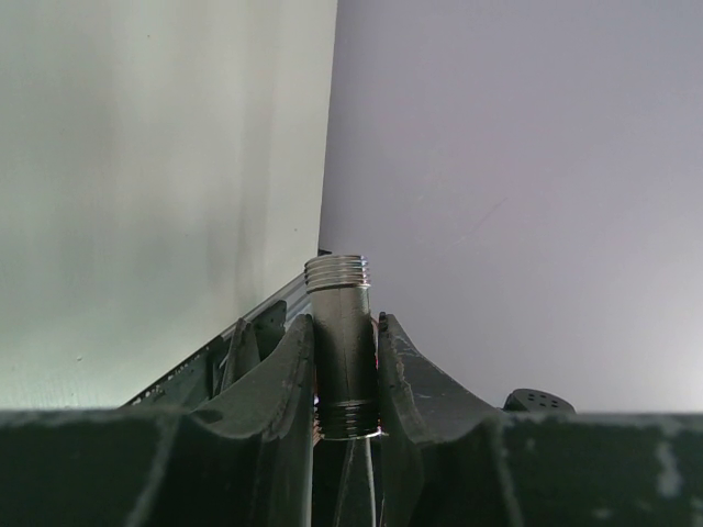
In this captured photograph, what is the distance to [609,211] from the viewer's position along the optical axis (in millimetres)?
745

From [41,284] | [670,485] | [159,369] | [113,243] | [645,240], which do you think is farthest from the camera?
[645,240]

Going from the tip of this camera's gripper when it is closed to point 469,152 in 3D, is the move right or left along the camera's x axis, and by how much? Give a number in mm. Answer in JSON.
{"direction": "right", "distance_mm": 198}

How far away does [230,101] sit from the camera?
502mm

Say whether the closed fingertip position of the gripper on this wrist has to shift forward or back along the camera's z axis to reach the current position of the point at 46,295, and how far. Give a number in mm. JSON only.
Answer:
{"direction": "forward", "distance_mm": 181}

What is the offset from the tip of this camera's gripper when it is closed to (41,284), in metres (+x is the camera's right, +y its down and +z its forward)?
(-0.214, -0.003, 0.175)

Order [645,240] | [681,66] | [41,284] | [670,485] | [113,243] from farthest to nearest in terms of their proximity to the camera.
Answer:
[645,240]
[681,66]
[113,243]
[41,284]
[670,485]

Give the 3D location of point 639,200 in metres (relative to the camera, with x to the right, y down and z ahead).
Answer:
(0.449, -0.098, 0.727)

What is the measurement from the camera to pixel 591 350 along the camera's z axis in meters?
0.816

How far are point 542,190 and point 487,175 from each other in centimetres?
9.1

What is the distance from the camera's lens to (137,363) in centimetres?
43.9

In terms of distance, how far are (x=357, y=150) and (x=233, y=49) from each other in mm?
377

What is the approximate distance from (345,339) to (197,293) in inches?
16.94

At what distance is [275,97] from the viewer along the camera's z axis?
59.6 cm

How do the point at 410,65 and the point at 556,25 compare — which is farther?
the point at 410,65

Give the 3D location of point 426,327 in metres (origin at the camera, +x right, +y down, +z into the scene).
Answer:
(0.143, 0.122, 0.896)

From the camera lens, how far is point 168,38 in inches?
15.65

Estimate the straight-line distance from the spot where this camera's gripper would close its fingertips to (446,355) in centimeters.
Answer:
78.7

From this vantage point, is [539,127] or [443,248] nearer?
[539,127]

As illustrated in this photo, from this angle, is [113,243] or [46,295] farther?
[113,243]

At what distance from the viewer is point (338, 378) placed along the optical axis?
0.091 meters

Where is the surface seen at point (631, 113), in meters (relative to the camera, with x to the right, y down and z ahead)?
(0.418, -0.224, 0.699)

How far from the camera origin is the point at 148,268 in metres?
0.428

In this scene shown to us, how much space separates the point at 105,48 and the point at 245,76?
0.651 feet

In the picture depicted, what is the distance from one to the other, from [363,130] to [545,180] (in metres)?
0.317

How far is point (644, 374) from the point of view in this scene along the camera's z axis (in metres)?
0.801

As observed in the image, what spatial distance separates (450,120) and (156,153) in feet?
1.700
